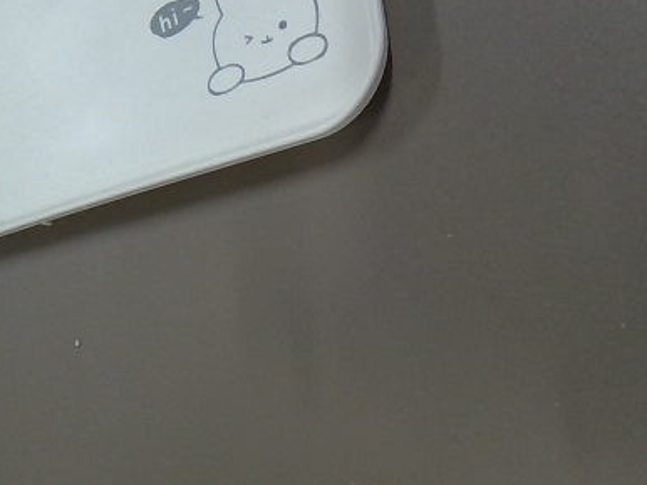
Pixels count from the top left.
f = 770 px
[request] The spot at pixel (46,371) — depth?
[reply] 376 mm.
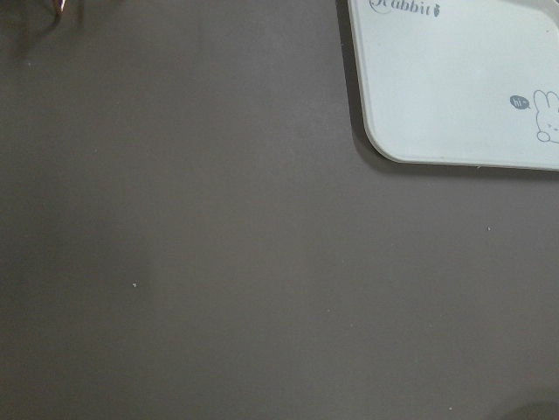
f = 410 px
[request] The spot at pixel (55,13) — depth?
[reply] 292 mm.
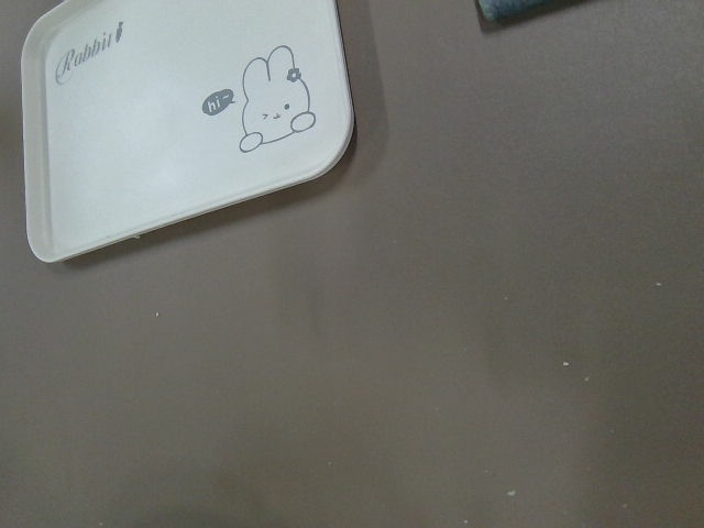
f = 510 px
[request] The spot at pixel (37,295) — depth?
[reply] 433 mm.
